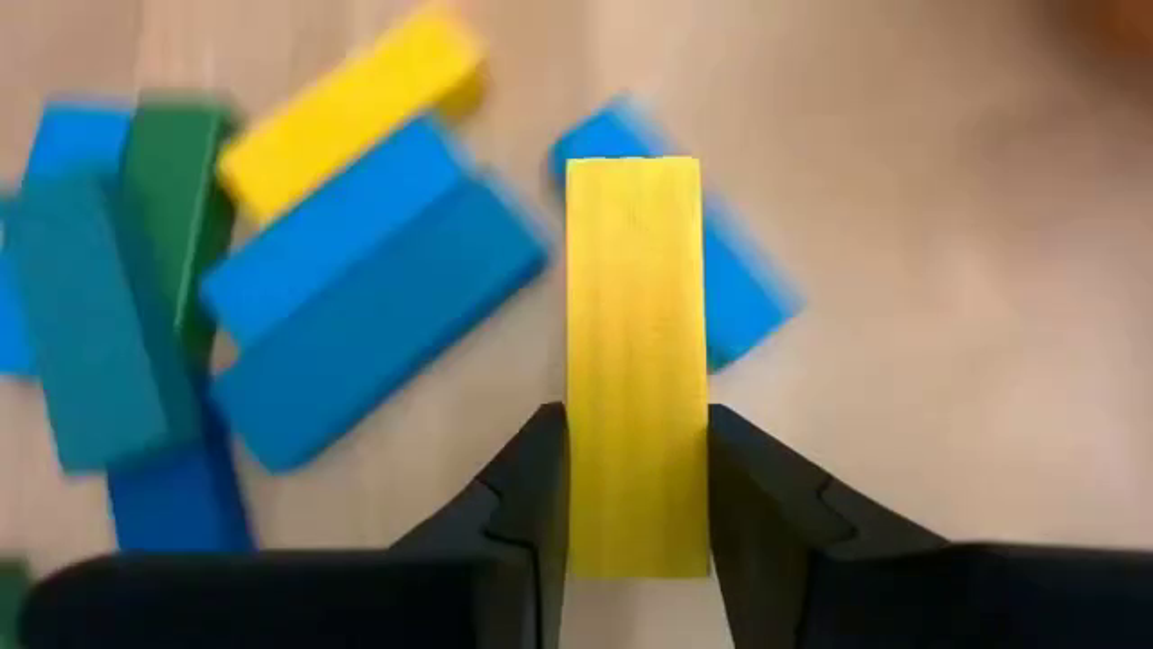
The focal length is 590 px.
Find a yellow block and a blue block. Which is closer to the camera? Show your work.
Yellow block: pixel (638, 388), depth ≈ 9.5 cm
Blue block: pixel (307, 381), depth ≈ 14.6 cm
Depths: 9.5 < 14.6
Closer: yellow block
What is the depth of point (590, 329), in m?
0.097
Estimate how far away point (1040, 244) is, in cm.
16.9
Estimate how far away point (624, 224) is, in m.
0.098
